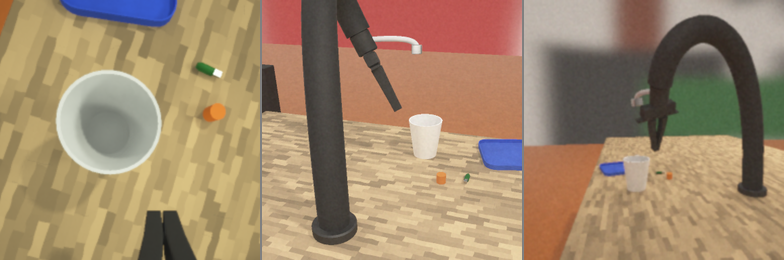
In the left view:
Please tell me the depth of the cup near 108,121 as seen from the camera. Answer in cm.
That's 27.6 cm.

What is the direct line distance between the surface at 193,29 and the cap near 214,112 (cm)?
Approximately 13.0 cm.

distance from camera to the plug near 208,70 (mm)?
Roughly 294 mm.

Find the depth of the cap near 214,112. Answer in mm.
Depth: 277 mm.

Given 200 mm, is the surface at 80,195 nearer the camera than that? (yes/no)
No

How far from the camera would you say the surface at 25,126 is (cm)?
Around 26.6 cm.

